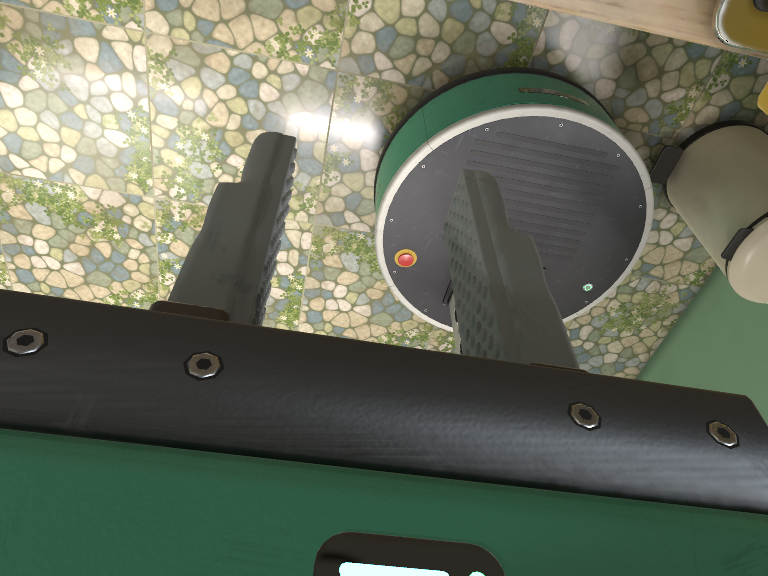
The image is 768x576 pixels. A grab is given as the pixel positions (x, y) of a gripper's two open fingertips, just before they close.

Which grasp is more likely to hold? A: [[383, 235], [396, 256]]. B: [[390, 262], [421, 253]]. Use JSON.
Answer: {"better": "B", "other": "misses"}

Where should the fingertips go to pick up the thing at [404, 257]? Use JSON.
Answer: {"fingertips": [[393, 258], [418, 256]]}

